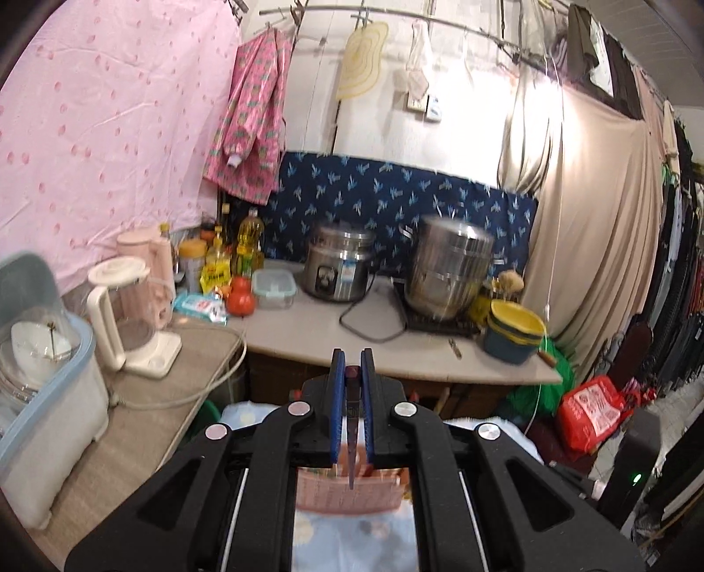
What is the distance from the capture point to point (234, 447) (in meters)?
0.07

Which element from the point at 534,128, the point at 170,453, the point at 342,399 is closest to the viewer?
the point at 342,399

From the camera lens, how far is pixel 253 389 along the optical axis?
885 millimetres

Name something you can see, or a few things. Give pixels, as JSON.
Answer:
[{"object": "blue flowered cloth", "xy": [343, 537]}, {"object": "pink holder", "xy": [347, 492]}, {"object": "dark chopstick", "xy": [352, 431]}]

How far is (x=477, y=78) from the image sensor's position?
92.3cm

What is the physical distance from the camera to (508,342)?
2.432 ft

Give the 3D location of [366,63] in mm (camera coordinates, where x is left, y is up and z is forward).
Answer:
(-54, 871, 797)

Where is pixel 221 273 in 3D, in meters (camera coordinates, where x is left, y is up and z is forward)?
(0.425, 0.040, 0.808)

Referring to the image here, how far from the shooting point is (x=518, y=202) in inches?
40.47

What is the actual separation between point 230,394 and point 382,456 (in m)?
0.81

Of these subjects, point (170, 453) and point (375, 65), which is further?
point (375, 65)

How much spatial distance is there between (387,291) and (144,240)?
3.058ft

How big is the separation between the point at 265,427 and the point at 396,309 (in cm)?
95.5

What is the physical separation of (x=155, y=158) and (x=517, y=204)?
1.42 metres

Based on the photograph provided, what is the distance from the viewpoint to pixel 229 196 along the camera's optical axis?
103.1cm

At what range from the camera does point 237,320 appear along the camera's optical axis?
0.76 meters

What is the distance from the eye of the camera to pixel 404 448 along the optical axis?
6.7cm
